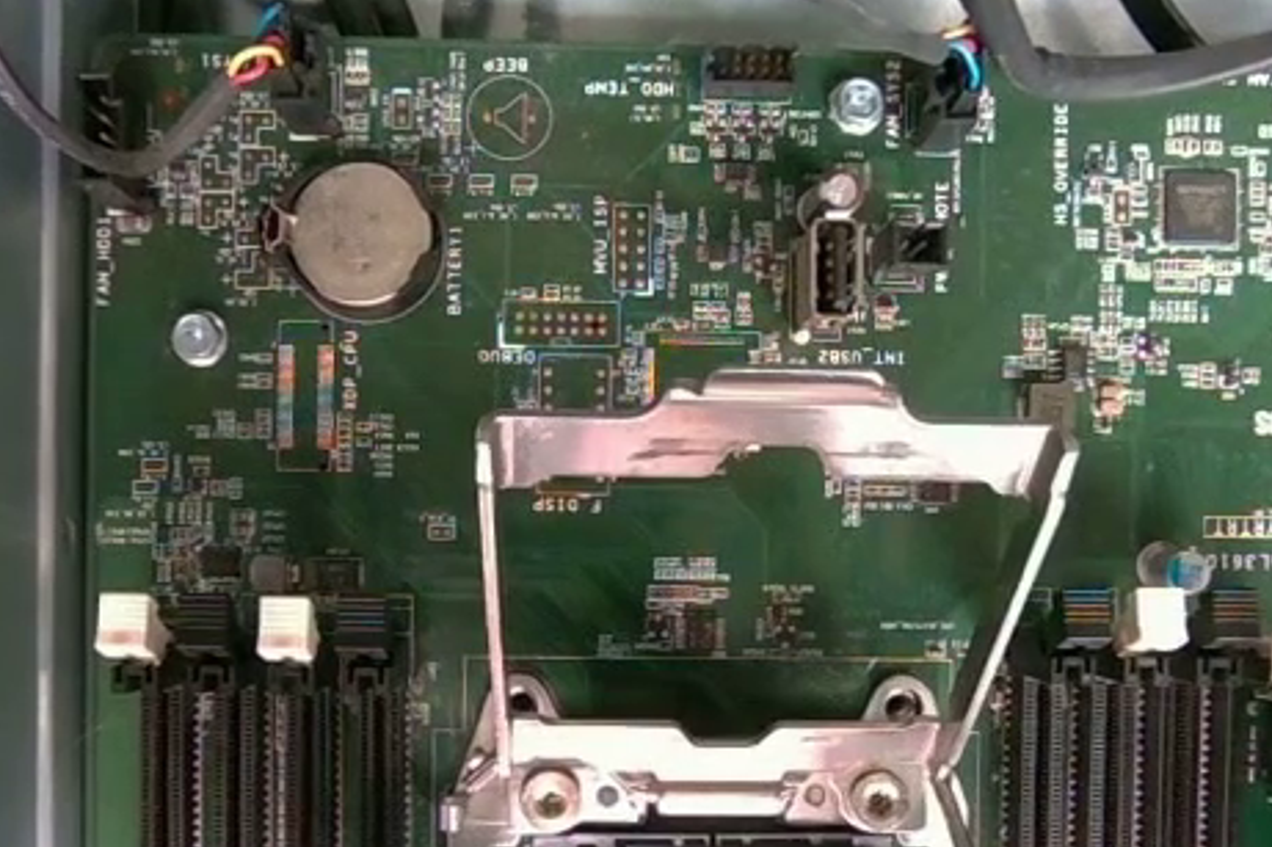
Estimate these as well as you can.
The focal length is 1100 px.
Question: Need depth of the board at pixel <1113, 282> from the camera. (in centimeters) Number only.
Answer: 16.0

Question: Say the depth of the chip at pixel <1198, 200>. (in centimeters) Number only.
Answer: 15.9

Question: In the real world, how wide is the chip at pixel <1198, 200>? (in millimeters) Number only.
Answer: 11

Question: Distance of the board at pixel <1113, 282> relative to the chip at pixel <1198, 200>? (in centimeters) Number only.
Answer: 1.7

